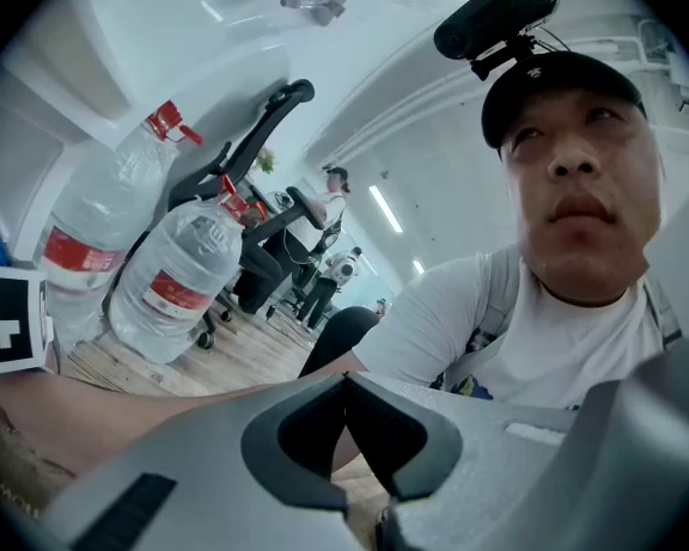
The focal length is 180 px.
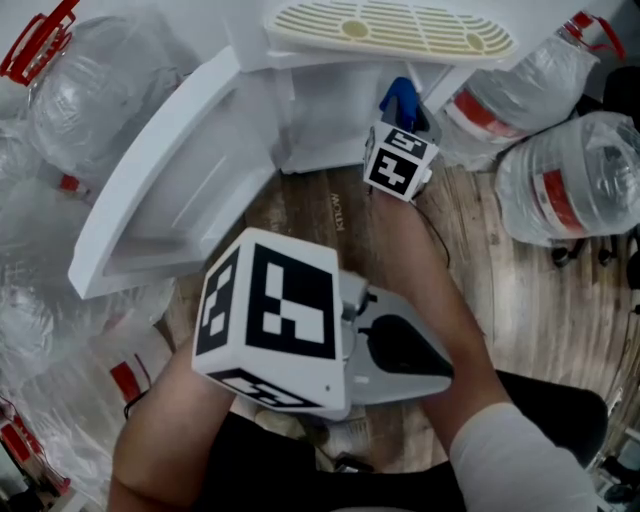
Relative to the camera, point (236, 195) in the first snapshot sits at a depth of 1.5 feet.
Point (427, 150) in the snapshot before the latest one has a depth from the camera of 8.0 feet.
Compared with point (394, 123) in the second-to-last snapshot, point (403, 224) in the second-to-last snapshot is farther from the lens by 7.1 feet.
